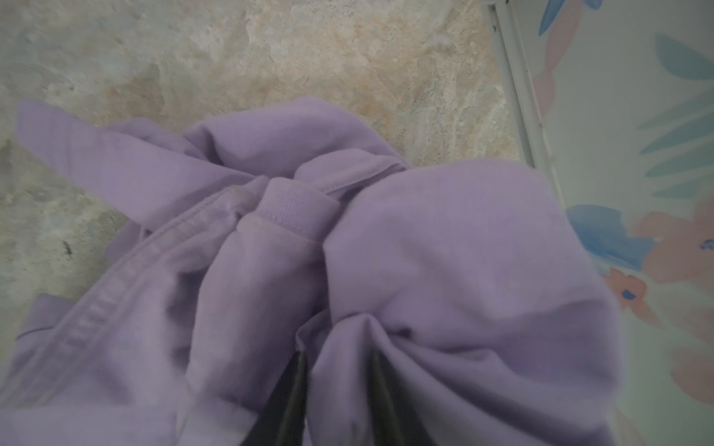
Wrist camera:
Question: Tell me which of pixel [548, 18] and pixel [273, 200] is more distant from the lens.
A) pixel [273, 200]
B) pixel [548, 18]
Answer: B

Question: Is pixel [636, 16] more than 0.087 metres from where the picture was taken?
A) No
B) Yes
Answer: B

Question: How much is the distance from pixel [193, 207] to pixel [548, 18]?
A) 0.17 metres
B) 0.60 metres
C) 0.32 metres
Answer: C

